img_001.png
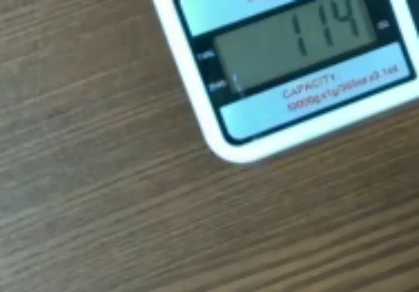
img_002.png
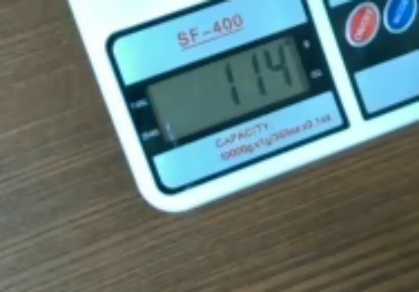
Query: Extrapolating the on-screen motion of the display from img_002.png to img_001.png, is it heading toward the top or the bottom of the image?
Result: the top
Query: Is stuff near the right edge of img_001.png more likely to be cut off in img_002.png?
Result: no
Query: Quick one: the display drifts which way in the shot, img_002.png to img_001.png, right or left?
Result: right
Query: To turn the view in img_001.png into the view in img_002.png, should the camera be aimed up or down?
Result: up
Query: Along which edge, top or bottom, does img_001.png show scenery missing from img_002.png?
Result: bottom
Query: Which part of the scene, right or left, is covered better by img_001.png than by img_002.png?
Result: left
